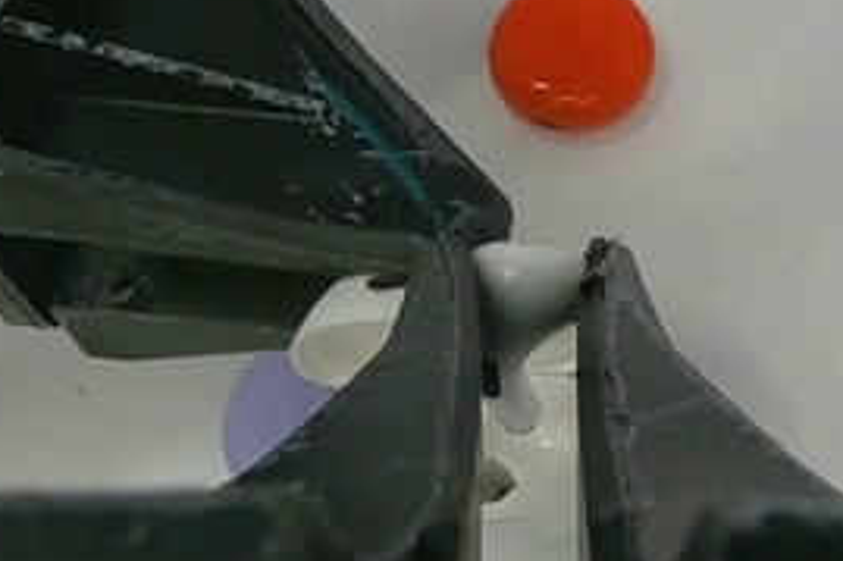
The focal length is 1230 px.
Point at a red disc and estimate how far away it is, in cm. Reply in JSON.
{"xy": [571, 54], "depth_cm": 35.2}
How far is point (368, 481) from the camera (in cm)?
7.8
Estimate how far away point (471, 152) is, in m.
0.358
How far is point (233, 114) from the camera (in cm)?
17.9
